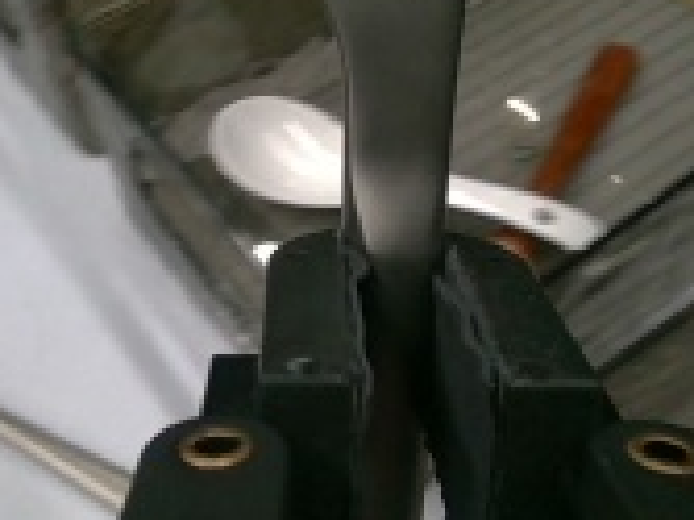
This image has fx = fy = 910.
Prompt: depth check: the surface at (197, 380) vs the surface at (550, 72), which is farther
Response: The surface at (550, 72)

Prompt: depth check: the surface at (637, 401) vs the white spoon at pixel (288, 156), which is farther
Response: The white spoon at pixel (288, 156)

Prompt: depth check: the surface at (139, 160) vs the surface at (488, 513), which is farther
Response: The surface at (139, 160)

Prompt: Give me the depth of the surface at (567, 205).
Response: 31.6 cm

